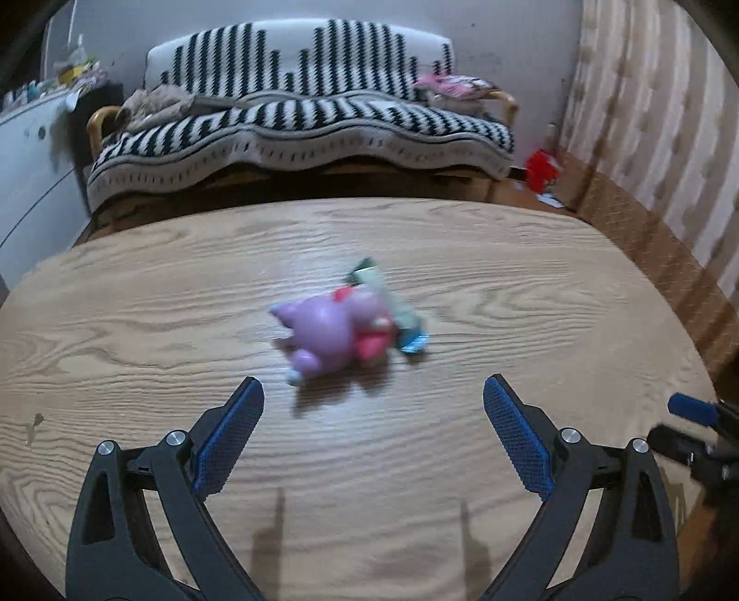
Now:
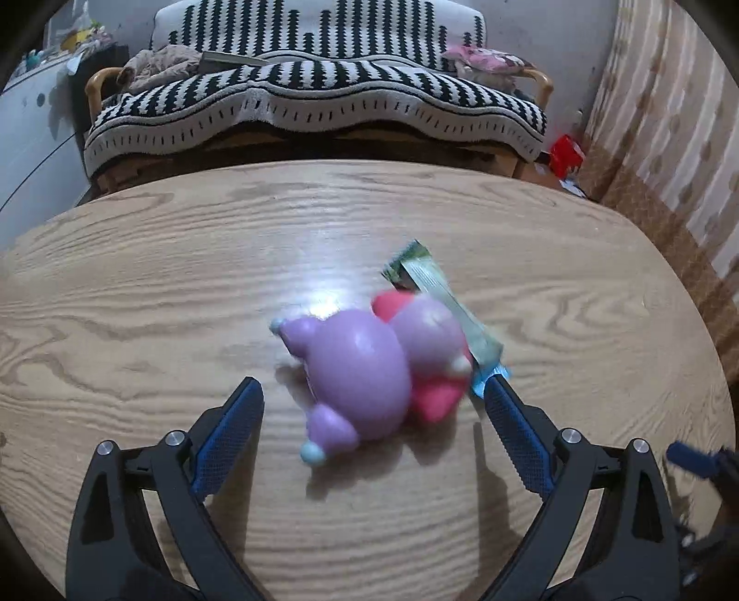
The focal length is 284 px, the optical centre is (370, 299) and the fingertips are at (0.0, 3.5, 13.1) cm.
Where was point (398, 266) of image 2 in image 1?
[354, 275]
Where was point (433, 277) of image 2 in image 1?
[374, 280]
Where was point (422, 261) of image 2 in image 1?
[372, 269]
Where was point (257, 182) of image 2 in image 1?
[247, 221]
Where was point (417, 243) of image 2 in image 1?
[369, 259]
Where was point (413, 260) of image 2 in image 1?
[362, 271]
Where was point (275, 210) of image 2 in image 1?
[264, 242]
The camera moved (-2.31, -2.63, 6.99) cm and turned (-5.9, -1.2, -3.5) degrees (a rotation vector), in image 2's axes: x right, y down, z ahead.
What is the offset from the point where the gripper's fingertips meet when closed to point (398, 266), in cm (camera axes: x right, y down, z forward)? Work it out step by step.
Match in image 1: (354, 275)
Lens distortion: small
With the camera's turn undone = (354, 275) rotated by (5.9, 1.2, 3.5) degrees = (362, 244)
Shift in x = 362 − 398 = -36 px
Pixels from centre = 362 − 370 = -8 px
Depth = (focal length × move right − pixels from centre × move ahead) / shift = (284 × (-2.31) − (-8) × 6.99) / (-36) = (-656.04 − (-55.92)) / (-36) = -600.12 / (-36) = 16.7 cm
Right of the camera = (x − centre x) × depth / focal length = (398 − 370) × 16.7 / 284 = 1.6 cm
Down from the camera = (y − centre y) × depth / focal length = (266 − 299) × 16.7 / 284 = -1.9 cm
Offset = (right, down, depth) − fingertips = (1.6, -1.9, 16.7) − (0.0, 3.5, 13.1) = (1.6, -5.4, 3.6) cm
Between the fingers? no
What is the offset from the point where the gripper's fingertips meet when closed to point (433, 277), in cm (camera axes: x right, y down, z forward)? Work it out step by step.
Match in image 1: (374, 280)
Lens distortion: small
With the camera's turn undone = (374, 280) rotated by (5.9, 1.2, 3.5) degrees = (382, 251)
Shift in x = 382 − 433 = -51 px
Pixels from centre = 382 − 370 = 12 px
Depth = (focal length × move right − pixels from centre × move ahead) / shift = (284 × (-2.31) − 12 × 6.99) / (-51) = (-656.04 − 83.88) / (-51) = -739.92 / (-51) = 14.5 cm
Right of the camera = (x − centre x) × depth / focal length = (433 − 370) × 14.5 / 284 = 3.2 cm
Down from the camera = (y − centre y) × depth / focal length = (277 − 299) × 14.5 / 284 = -1.1 cm
Offset = (right, down, depth) − fingertips = (3.2, -1.1, 14.5) − (0.0, 3.5, 13.1) = (3.2, -4.6, 1.4) cm
Between the fingers? no
